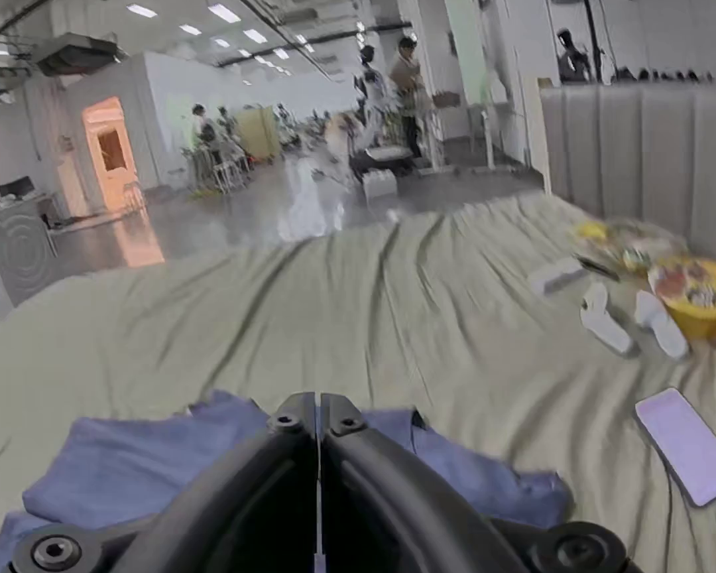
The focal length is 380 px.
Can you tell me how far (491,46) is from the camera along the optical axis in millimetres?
3382

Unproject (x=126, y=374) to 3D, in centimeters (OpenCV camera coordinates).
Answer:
(-42.6, 17.8, 60.8)

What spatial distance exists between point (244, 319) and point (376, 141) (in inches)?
147.63

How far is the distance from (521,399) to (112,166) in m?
8.37

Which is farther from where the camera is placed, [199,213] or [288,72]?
[288,72]

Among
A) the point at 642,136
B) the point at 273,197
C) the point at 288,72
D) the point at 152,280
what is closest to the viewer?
the point at 642,136

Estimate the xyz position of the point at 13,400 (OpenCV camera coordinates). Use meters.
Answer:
(-0.683, 0.265, 0.529)

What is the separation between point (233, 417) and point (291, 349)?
0.17m

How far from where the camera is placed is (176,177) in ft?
21.18

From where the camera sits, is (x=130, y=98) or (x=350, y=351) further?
(x=130, y=98)

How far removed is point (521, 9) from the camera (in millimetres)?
2324

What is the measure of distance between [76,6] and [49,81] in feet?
5.41

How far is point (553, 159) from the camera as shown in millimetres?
1039

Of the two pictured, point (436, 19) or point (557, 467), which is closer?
point (557, 467)

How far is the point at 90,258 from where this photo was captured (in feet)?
11.77

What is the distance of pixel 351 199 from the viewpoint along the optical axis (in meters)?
3.71

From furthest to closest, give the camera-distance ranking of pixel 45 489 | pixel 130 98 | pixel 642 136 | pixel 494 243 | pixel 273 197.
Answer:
pixel 130 98, pixel 273 197, pixel 494 243, pixel 642 136, pixel 45 489

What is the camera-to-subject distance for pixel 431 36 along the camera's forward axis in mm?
4916

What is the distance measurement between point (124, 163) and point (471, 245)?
25.574 ft

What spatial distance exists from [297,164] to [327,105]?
1.73m

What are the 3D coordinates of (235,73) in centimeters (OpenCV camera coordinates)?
(-252.4, -443.3, 674.3)

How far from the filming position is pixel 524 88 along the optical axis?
2879mm

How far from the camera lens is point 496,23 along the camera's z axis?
10.036 feet
